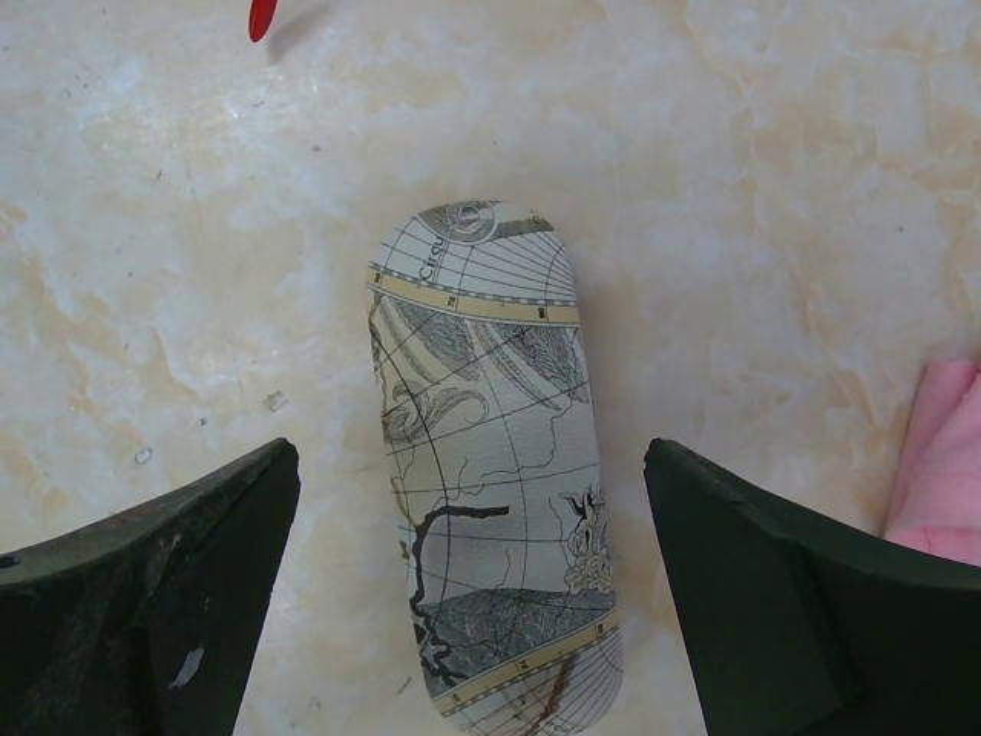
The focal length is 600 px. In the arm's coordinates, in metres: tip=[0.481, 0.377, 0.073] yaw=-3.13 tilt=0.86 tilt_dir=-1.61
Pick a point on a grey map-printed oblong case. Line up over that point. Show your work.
Grey map-printed oblong case: pixel (488, 430)
Where the gripper would land: (473, 447)
Error right in the picture ≈ 0.003 m
Error up in the picture ≈ 0.005 m
Picture right, in the arm's axes = (cos(yaw), sin(yaw)) = (cos(-3.13), sin(-3.13)) = (-1.000, -0.012)
Picture up, in the arm's axes = (-sin(yaw), cos(yaw)) = (0.012, -1.000)
Move = error right × picture right + error up × picture up = 0.003 × (-1.000, -0.012) + 0.005 × (0.012, -1.000) = (-0.003, -0.005) m
Goal = tip + move = (0.481, 0.377) + (-0.003, -0.005) = (0.478, 0.372) m
Length of the move = √((-0.003)² + (-0.005)²) = 0.006 m
Already lined up (within 0.02 m)? 0.006 < 0.02, so yes
